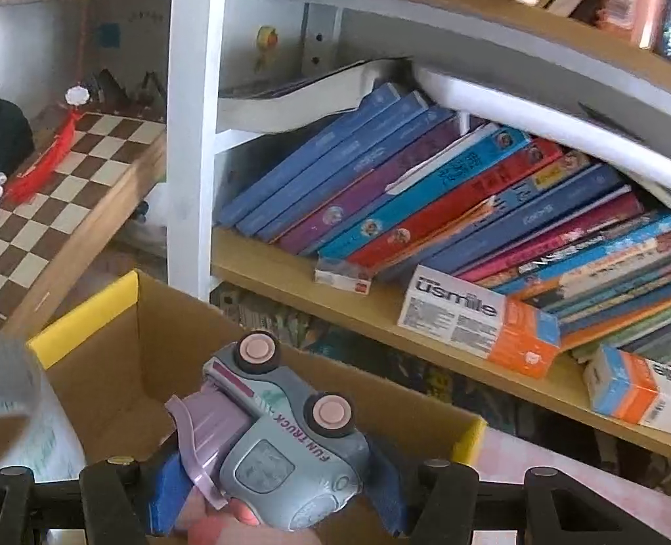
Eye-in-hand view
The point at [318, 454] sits 11.3 cm from the camera.
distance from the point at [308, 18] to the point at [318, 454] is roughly 60.5 cm
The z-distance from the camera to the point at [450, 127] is 41.3 cm.
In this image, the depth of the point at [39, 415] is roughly 12.6 cm.
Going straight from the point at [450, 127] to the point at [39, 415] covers 38.6 cm.
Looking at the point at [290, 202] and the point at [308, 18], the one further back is the point at [308, 18].
